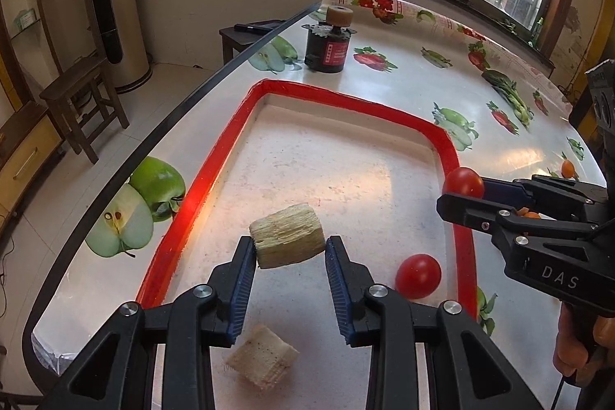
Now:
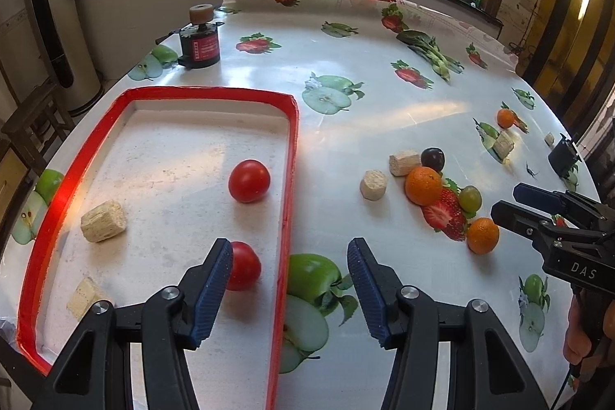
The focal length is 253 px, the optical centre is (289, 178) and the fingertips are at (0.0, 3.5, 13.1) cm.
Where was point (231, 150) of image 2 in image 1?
[395, 175]
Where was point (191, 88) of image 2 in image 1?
[342, 96]
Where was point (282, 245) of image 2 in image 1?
[462, 278]
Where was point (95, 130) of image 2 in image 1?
[232, 121]
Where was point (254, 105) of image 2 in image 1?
[407, 130]
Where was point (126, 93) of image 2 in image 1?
[263, 83]
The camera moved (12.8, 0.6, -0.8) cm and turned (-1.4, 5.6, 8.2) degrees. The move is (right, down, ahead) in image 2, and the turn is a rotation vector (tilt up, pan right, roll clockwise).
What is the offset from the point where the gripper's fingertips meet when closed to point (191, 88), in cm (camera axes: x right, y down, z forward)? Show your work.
In image 1: (342, 96)
Lens distortion: too large to triangulate
Depth by eye ≈ 24.4 cm
Right of the camera ≈ -10.5 cm
Down from the camera ≈ -9.6 cm
From the fingertips = (right, down, depth) - fingertips = (-10.5, -9.6, 24.4) - (0.0, 3.5, 13.1) = (-10.5, -13.1, 11.3) cm
Between the fingers? no
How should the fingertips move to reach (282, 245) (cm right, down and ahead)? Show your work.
In image 1: (462, 278)
Lens distortion: too large to triangulate
Depth by eye ≈ 16.4 cm
Right of the camera ≈ -0.5 cm
Down from the camera ≈ 4.5 cm
From the fingertips = (right, down, depth) - fingertips = (-0.5, 4.5, 16.4) - (0.0, 3.5, 13.1) = (-0.5, 1.0, 3.3) cm
Between the fingers? no
